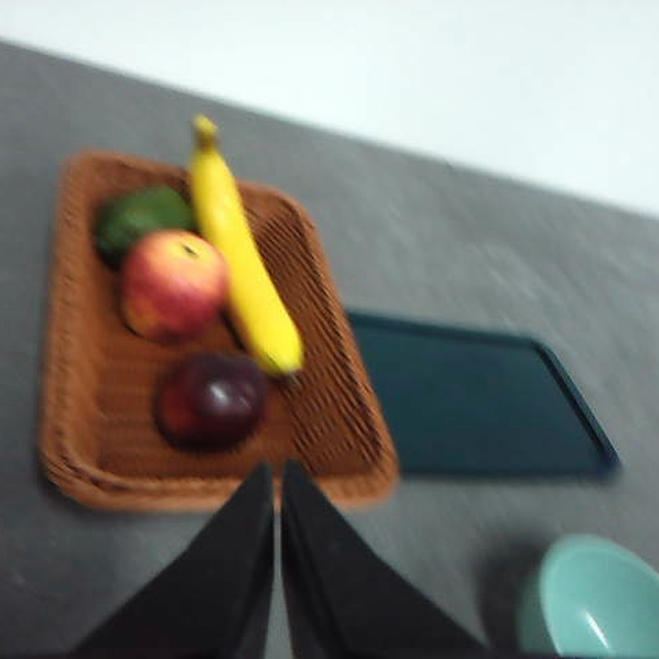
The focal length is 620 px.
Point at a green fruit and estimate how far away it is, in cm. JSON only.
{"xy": [153, 209], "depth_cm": 43.3}
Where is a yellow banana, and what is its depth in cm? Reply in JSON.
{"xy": [265, 328], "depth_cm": 42.0}
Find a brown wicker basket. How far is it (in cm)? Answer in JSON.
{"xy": [107, 456], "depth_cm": 35.3}
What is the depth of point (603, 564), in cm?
39.6
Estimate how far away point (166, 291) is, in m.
0.382
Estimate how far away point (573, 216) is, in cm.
91.3
